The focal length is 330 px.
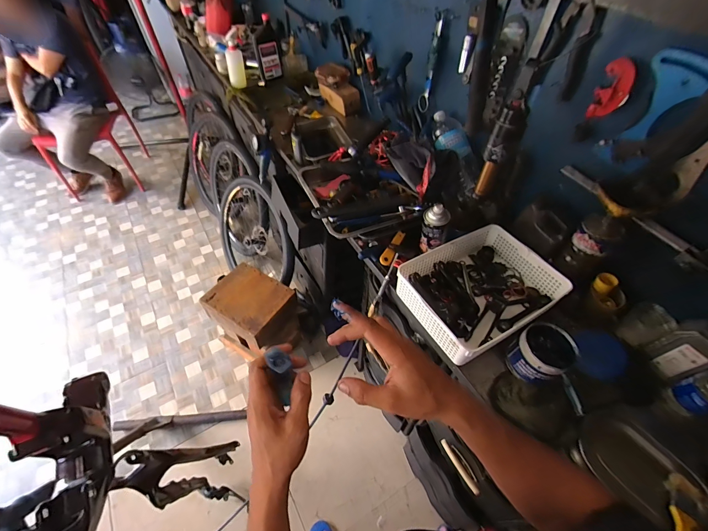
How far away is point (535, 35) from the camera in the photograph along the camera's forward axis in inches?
26.87

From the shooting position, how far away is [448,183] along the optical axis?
0.914 m

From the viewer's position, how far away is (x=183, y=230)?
2101 millimetres

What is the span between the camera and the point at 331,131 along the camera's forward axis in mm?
1248

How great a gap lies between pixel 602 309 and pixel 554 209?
0.251 m

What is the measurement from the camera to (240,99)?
4.604ft

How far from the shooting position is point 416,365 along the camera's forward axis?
35.0 cm

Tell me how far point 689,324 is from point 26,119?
301.8 centimetres

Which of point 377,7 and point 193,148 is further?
point 193,148

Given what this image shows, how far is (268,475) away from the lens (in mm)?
346

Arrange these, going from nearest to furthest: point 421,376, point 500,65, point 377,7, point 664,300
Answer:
1. point 421,376
2. point 664,300
3. point 500,65
4. point 377,7

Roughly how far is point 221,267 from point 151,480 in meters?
1.241

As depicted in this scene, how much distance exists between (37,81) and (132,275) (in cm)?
130.8

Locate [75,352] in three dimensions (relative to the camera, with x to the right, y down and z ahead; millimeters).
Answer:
(-1370, 426, 1610)

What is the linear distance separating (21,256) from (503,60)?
267.0cm

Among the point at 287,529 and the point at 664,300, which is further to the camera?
the point at 664,300

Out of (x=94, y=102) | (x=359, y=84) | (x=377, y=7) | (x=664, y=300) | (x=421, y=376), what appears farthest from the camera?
(x=94, y=102)

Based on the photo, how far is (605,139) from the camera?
2.093 ft

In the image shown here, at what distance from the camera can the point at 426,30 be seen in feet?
3.014

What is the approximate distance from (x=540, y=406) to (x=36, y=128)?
278.5 cm

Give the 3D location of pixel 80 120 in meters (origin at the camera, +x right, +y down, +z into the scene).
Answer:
(-1.606, -0.853, 1.921)

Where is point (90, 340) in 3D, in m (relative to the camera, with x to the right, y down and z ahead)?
(-1.335, 0.380, 1.655)

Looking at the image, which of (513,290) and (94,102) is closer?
(513,290)
